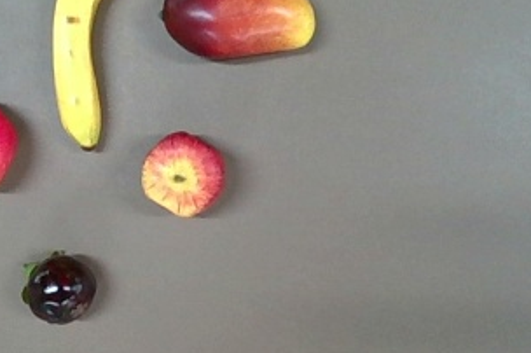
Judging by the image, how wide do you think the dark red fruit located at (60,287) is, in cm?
about 6.0 cm
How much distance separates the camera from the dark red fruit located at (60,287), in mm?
about 580 mm
